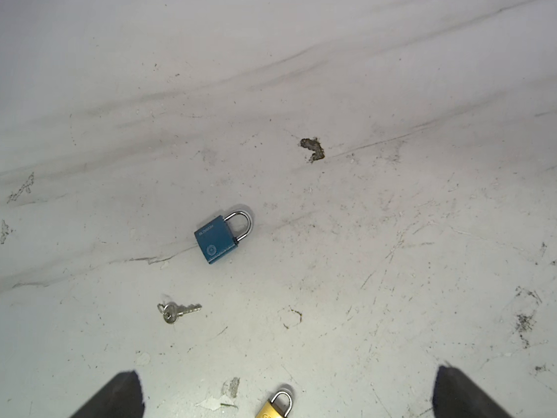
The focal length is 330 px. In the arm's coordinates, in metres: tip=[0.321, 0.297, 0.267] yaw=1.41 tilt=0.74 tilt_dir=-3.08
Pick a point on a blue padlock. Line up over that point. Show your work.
Blue padlock: at (223, 239)
Going straight down, the gripper lands at: (329, 316)
Gap right in the image ≈ -0.108 m
Gap up in the image ≈ 0.073 m
Image right, in the arm's axes = (cos(yaw), sin(yaw)) = (cos(1.41), sin(1.41)) = (0.160, 0.987)
Image up, in the arm's axes = (-sin(yaw), cos(yaw)) = (-0.987, 0.160)
Move = gap right * image right + gap up * image up = -0.108 * (0.160, 0.987) + 0.073 * (-0.987, 0.160) = (-0.089, -0.095) m
New position = tip + move = (0.321, 0.297) + (-0.089, -0.095) = (0.232, 0.202) m
Distance to move = sqrt((-0.089)^2 + (-0.095)^2) = 0.130 m
Already lined up (within 0.02 m)? 0.130 >= 0.02, so no
